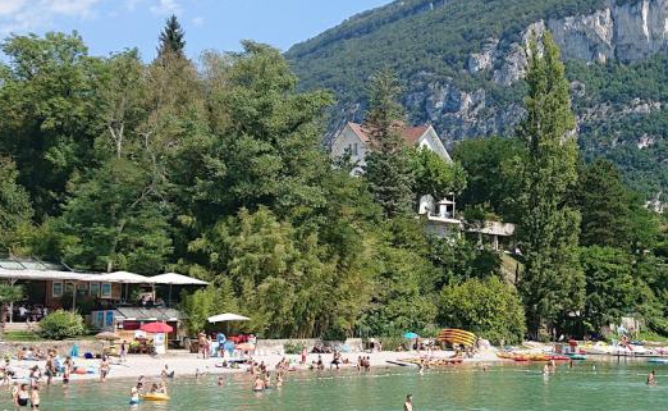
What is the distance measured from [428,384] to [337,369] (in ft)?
27.8

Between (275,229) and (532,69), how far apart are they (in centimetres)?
2433

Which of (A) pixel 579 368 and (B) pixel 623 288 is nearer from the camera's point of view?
(A) pixel 579 368

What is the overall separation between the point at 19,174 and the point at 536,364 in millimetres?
36483

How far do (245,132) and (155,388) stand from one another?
23.3 meters

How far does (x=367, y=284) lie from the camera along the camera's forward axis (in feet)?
225

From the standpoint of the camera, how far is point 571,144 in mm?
76211

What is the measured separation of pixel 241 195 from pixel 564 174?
2265 centimetres

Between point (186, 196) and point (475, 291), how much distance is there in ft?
65.6

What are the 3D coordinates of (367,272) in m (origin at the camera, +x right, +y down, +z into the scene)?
(2.15, 4.11, 68.98)

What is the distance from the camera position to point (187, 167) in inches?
2717

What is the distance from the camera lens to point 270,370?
182ft

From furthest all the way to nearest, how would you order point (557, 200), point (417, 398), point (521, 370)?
point (557, 200), point (521, 370), point (417, 398)

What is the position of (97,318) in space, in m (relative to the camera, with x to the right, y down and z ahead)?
(-12.20, 5.98, 61.34)

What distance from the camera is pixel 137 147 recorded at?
71.7 m

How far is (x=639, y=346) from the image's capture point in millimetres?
73334

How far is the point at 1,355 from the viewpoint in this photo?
175ft

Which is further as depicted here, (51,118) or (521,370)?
(51,118)

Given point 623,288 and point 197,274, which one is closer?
point 197,274

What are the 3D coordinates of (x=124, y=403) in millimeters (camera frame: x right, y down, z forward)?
(-7599, 7376, 42844)

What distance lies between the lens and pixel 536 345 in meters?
74.1

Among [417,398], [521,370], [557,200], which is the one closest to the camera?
[417,398]

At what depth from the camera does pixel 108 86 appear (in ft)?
246
